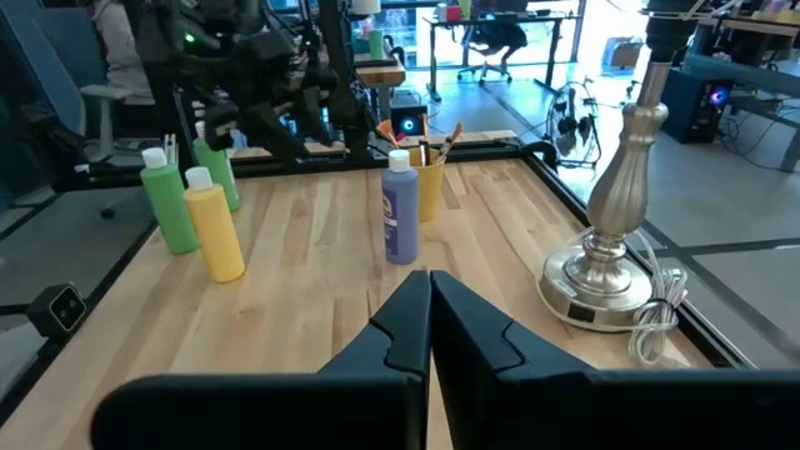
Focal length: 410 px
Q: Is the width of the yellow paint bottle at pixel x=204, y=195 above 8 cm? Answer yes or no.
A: No
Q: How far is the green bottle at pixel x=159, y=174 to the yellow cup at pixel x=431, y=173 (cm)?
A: 39.3 cm
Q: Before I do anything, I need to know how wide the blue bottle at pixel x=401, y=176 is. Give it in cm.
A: 4.6 cm
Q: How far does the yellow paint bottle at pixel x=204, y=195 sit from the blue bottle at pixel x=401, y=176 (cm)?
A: 24.7 cm
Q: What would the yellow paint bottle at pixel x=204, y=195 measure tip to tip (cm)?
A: 16.3 cm
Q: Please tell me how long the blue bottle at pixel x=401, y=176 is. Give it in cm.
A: 16.3 cm
